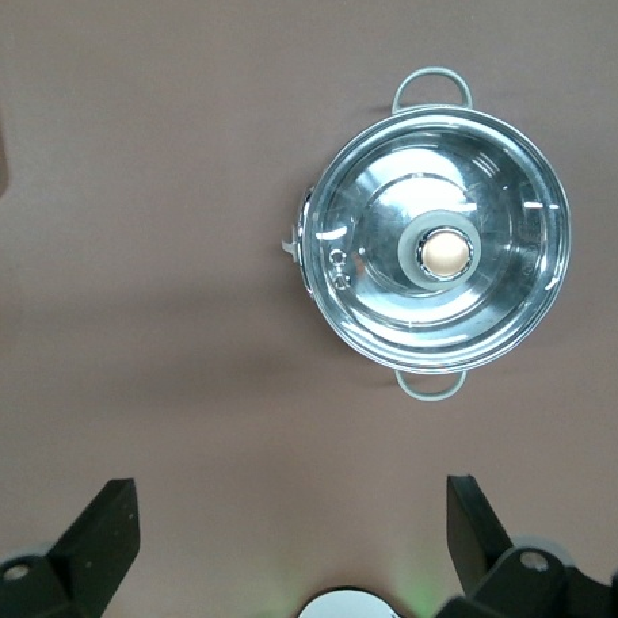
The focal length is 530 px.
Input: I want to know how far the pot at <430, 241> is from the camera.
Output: 42.3 cm.
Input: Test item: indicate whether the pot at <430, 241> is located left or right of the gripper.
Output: Right.
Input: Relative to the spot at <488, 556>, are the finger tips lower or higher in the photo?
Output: Higher.
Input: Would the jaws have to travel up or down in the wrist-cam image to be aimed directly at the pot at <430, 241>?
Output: Up.
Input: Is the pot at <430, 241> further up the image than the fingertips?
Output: Yes.
